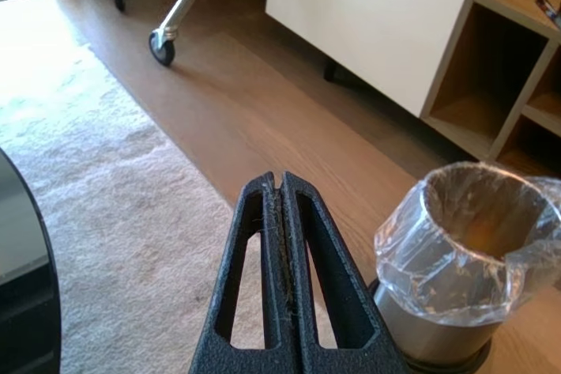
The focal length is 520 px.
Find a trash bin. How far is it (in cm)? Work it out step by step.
Location: (470, 257)
Edge pixels: (401, 200), (519, 306)
Apparent size = sqrt((519 - 401)^2 + (306 - 200)^2) = 159 px
Physical size: about 21.5 cm
Distance from the camera = focal length * physical size / apparent size = 520 * 21.5 / 159 = 70.3 cm
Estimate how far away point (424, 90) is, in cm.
115.9
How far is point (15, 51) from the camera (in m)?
1.496
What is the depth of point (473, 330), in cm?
78.5
